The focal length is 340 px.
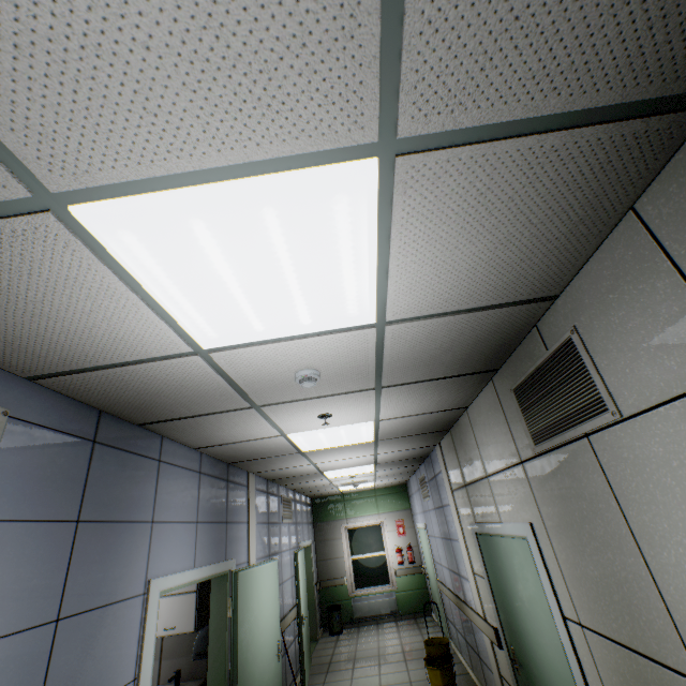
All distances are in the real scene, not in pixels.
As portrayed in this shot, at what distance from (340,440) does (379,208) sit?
135 inches

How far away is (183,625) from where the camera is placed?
407 cm

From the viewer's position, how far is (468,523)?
4.38m

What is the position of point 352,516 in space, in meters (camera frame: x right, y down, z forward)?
(0.28, 5.25, 10.40)

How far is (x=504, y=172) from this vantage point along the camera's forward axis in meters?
1.12

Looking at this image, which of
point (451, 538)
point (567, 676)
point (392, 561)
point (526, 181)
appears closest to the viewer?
point (526, 181)

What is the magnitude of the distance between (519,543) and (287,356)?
2580 millimetres

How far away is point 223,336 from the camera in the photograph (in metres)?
1.77

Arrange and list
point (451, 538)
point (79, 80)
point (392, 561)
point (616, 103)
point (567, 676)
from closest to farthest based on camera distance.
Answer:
point (79, 80) → point (616, 103) → point (567, 676) → point (451, 538) → point (392, 561)

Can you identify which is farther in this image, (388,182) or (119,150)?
(388,182)

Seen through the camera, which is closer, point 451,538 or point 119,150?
point 119,150

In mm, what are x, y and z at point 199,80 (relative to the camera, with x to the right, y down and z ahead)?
(-332, -608, 796)

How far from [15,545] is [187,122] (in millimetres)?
2190

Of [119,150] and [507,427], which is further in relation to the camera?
[507,427]

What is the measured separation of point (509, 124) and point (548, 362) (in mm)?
1519

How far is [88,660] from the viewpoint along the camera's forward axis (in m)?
2.04

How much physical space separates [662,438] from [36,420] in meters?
3.08

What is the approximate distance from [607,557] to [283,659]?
6.05 metres

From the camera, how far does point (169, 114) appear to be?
848 mm

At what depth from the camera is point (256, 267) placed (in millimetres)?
1362

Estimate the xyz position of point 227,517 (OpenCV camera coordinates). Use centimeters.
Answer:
(-145, 219, 432)

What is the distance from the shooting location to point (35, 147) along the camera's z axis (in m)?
0.87

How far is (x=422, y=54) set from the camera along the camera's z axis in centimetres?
81
